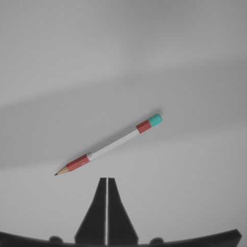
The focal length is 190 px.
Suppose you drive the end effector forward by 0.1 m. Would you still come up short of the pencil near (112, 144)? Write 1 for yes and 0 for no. 0
